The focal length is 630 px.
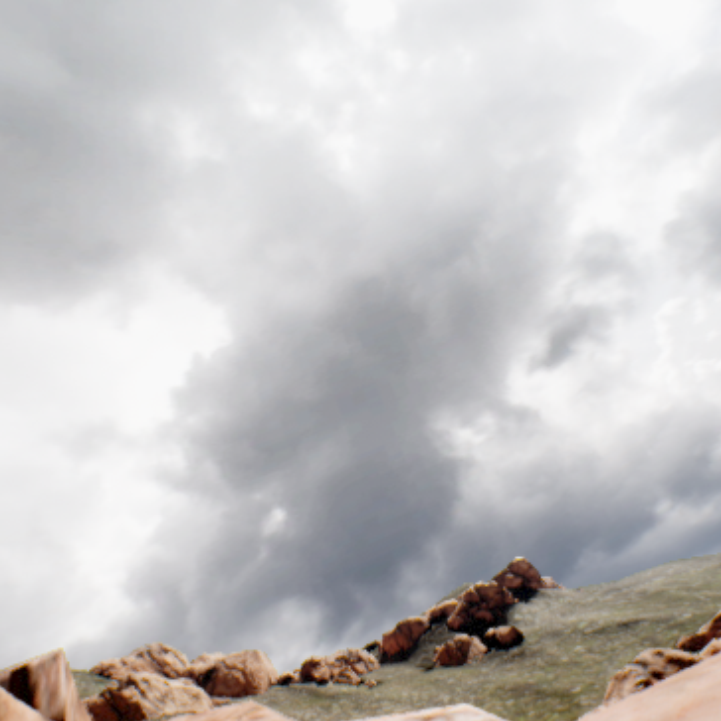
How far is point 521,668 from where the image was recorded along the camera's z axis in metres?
84.9

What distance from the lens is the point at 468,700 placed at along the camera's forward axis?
78549 millimetres

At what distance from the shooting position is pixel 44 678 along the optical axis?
1179 centimetres

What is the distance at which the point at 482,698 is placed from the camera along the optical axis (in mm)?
78040

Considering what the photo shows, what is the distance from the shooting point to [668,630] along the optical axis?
83.0m

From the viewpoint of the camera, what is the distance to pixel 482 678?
85196mm

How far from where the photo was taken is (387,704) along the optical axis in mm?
81688

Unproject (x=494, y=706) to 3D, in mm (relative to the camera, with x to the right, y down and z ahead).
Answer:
(14600, 36622, 74642)

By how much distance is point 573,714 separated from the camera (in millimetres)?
66098

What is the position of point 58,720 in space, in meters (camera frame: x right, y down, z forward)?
(-5.11, 5.93, 11.67)

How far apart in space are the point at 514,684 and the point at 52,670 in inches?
3084

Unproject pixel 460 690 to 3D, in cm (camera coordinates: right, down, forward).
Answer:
(1217, 3887, 8285)

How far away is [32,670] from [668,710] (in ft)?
37.1

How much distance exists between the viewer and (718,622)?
249 feet

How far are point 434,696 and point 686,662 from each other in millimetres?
36703
